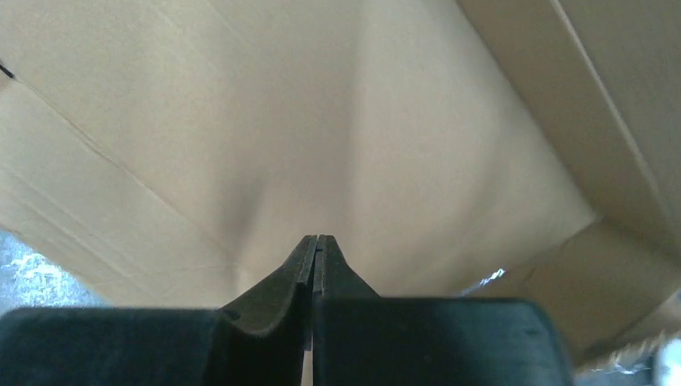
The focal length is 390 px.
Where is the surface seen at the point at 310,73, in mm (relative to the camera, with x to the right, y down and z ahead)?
(-17, -67, 218)

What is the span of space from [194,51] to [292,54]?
0.052m

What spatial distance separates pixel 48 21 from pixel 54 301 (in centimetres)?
14.2

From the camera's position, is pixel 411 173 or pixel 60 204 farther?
pixel 411 173

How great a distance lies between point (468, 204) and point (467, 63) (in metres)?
0.092

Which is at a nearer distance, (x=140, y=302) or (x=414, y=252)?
(x=140, y=302)

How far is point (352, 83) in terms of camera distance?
0.738 ft

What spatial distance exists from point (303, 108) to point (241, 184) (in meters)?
0.057

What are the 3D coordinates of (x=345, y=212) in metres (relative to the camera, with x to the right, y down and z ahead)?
(0.003, 0.012, 0.243)

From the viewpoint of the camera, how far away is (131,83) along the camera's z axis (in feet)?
0.659

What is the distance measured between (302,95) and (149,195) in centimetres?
10.4

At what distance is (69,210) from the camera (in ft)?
0.675

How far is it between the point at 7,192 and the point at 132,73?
0.088 m

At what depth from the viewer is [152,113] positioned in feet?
0.680

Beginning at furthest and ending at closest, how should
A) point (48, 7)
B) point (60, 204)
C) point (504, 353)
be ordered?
point (60, 204) → point (48, 7) → point (504, 353)

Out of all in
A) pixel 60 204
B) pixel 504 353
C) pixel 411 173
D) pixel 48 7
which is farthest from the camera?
pixel 411 173

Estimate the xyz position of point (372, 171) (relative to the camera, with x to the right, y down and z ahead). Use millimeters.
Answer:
(20, -14, 242)

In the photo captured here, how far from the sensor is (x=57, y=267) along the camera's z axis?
0.203 m

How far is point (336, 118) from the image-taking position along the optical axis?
22.8cm

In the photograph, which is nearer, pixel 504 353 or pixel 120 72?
pixel 504 353

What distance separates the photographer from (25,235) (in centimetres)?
19.8

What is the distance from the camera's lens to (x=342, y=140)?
0.232m

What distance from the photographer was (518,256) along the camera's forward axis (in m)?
0.283
